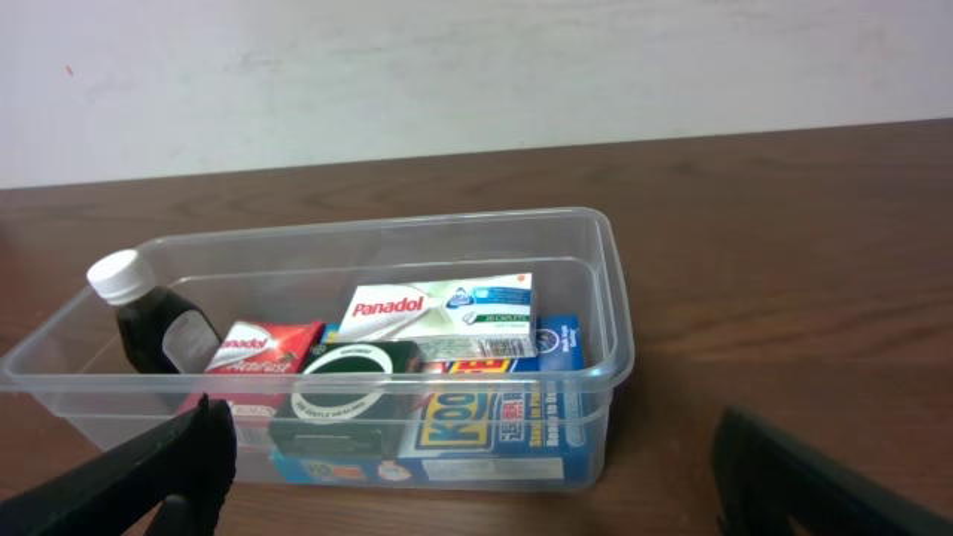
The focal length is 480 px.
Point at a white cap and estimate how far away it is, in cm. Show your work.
Pixel: (121, 276)
Edge pixels: (109, 255), (132, 300)
Size in pixels = √((132 - 109)² + (300 - 255)²) = 51 px
Real size ≈ 3.0 cm
Distance from the camera = focal length × real size / size in pixels = 480 × 3.0 / 51 = 28.2 cm
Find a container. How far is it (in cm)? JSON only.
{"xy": [279, 274], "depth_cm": 34.4}
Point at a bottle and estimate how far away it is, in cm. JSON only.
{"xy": [170, 337], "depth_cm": 30.5}
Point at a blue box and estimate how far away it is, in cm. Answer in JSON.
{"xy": [465, 447], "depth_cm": 23.4}
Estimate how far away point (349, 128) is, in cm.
62.9
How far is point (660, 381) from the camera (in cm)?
29.4
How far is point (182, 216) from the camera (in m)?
0.603
